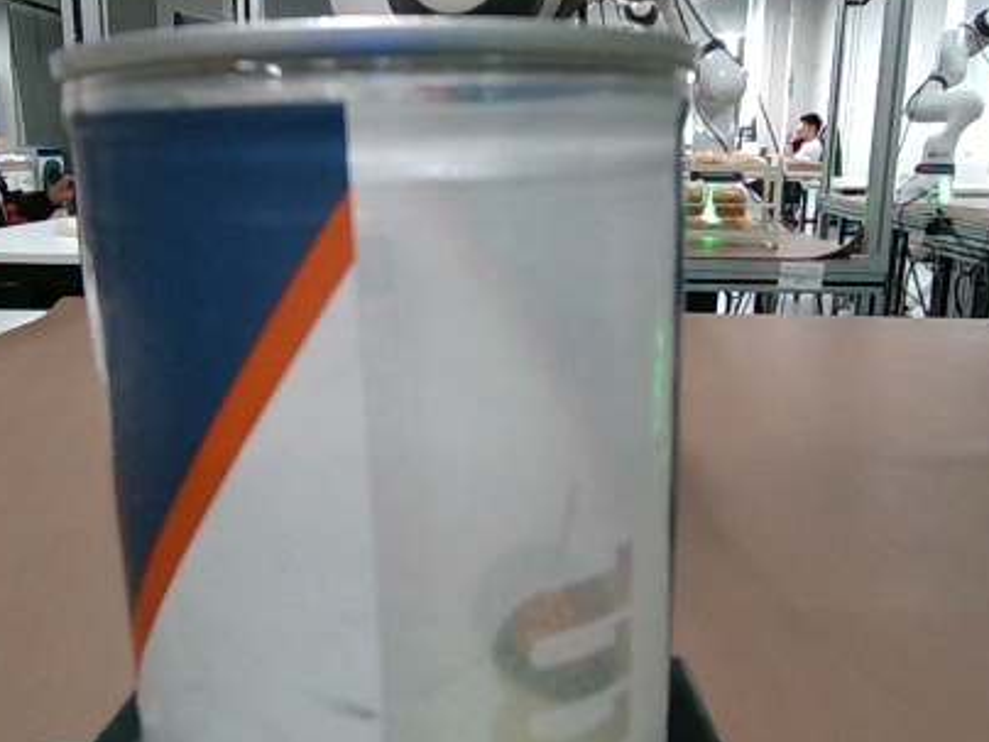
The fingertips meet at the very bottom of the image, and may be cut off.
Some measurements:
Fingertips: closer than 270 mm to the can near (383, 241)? yes
